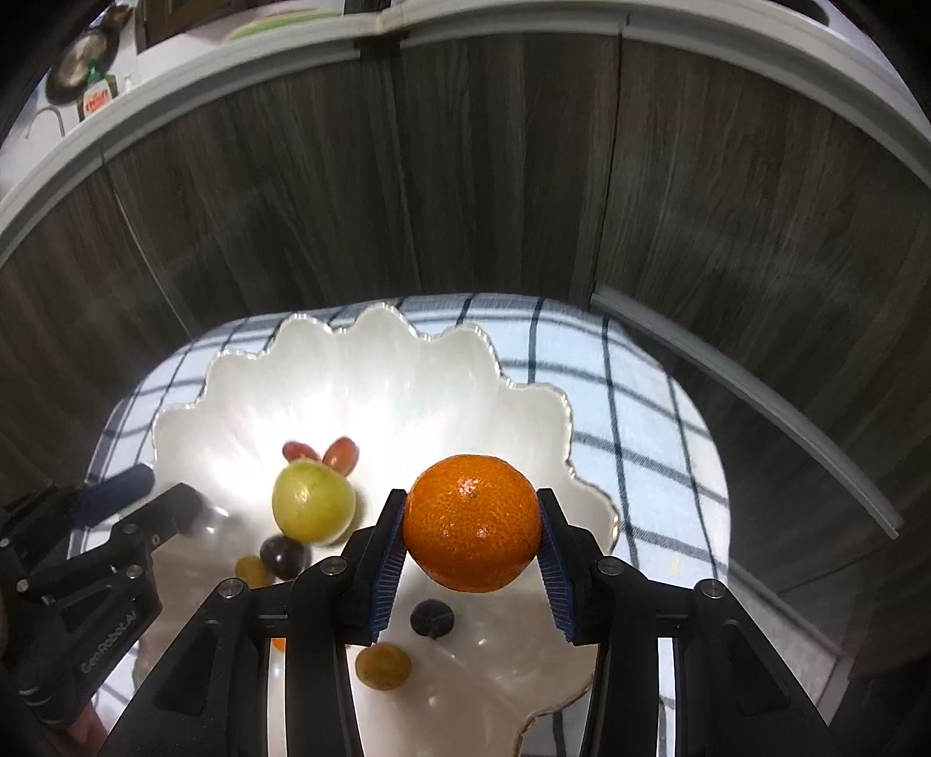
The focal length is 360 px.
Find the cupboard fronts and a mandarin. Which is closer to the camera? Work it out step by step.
Cupboard fronts: pixel (465, 174), depth ≈ 44.1 cm
Mandarin: pixel (470, 522), depth ≈ 9.0 cm
Compare the depths: 9.0 < 44.1
Closer: mandarin
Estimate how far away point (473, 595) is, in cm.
16.6
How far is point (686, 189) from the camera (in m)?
0.252
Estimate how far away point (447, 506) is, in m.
0.094
